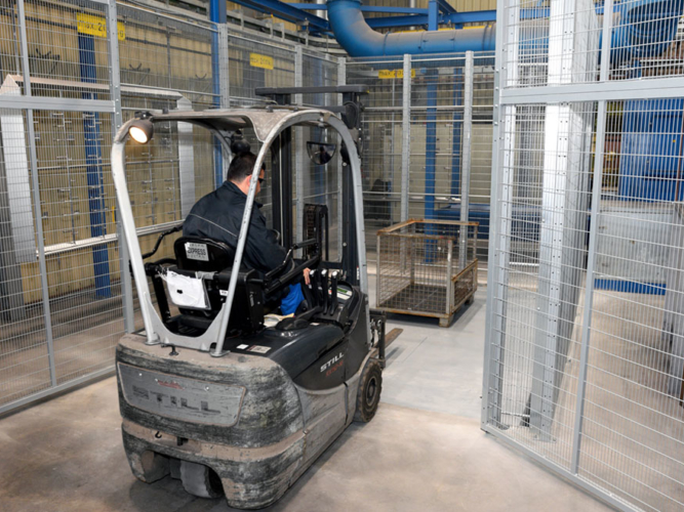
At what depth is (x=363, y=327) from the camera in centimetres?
438

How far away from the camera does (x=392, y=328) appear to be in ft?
22.4

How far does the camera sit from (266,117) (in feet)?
10.5

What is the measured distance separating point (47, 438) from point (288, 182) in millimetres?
2592

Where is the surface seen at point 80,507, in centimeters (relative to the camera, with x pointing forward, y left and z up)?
(351, 153, -147)

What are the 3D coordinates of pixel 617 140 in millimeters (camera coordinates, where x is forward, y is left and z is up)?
(3382, -1575, 659)

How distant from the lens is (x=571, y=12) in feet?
11.8

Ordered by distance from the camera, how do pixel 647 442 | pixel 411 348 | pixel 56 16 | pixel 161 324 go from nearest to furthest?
pixel 161 324 < pixel 647 442 < pixel 56 16 < pixel 411 348

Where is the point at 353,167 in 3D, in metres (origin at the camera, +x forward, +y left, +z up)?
(4.15, -0.08, 0.62)

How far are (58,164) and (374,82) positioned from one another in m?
4.94

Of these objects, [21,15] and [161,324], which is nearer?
[161,324]

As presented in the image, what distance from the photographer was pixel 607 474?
3746mm

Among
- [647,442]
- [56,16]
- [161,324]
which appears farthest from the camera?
[56,16]

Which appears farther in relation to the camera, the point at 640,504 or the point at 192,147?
the point at 192,147

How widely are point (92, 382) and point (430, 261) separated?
17.1ft

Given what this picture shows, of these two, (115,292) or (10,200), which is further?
(115,292)

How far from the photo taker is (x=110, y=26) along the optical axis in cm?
501

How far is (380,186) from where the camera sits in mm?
9946

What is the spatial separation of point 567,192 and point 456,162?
5.73 meters

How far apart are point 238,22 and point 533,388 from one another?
7.95m

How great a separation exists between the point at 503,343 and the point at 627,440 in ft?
3.56

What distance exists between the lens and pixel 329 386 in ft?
12.5

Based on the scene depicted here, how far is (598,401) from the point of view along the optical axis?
481cm
